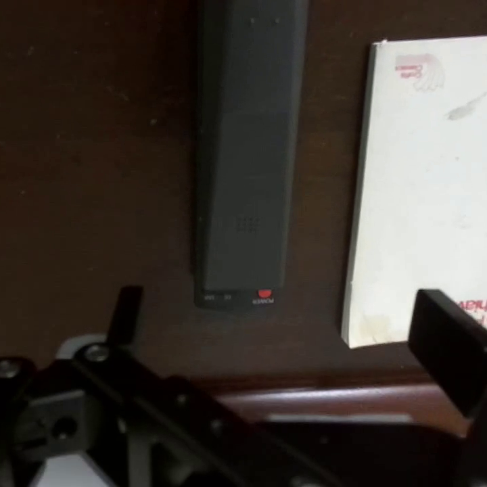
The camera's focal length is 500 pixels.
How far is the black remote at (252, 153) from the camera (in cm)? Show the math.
Actual size ~ 5.1 cm
Edges: (195, 152), (294, 155)
Apparent size = sqrt((294 - 195)**2 + (155 - 152)**2) = 99 px
Depth = focal length * actual size / apparent size = 500 * 5.1 / 99 = 25.8 cm
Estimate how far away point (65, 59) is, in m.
0.25
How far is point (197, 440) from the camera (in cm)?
8.2
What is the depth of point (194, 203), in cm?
29.2
